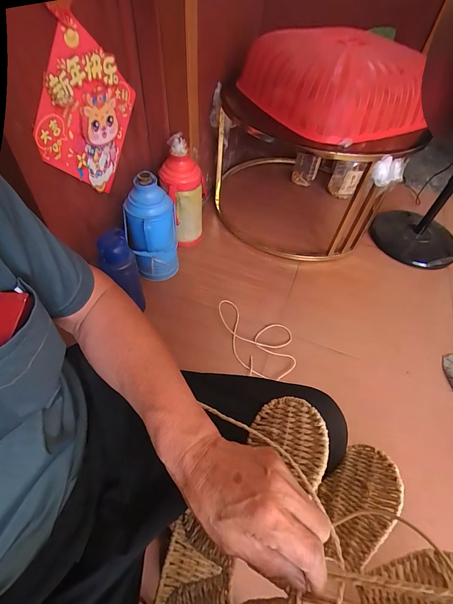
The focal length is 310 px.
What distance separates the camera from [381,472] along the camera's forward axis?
40.2 centimetres

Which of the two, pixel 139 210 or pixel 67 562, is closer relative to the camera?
pixel 67 562

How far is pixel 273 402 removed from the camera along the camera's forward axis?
40.1 cm

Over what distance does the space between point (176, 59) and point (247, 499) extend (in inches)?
40.54

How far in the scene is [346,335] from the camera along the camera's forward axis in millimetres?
1057

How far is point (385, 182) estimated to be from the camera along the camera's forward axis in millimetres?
986

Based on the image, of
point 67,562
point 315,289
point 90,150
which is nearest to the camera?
point 67,562

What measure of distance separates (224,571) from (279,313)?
80.4 centimetres

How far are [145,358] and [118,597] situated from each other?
29.2 centimetres

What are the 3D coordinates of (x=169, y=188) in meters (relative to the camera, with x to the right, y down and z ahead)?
(-0.181, -0.363, 0.992)

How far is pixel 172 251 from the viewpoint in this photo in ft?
3.38

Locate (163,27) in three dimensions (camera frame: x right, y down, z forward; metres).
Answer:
(-0.159, -0.695, 0.786)

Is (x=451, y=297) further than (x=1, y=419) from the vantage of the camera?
Yes

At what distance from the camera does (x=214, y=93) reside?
3.368 feet

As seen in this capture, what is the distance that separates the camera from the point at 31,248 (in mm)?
284

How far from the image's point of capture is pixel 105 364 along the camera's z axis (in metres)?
0.36

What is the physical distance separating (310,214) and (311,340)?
680 millimetres

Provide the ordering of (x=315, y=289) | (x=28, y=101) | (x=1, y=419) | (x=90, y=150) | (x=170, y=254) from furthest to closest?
1. (x=315, y=289)
2. (x=170, y=254)
3. (x=90, y=150)
4. (x=28, y=101)
5. (x=1, y=419)

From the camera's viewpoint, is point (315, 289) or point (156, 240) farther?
point (315, 289)

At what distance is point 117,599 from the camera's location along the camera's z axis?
368 millimetres

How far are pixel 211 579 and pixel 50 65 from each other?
3.045 feet

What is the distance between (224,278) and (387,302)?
0.62 meters

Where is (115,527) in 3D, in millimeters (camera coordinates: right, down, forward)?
(-127, 257, 355)
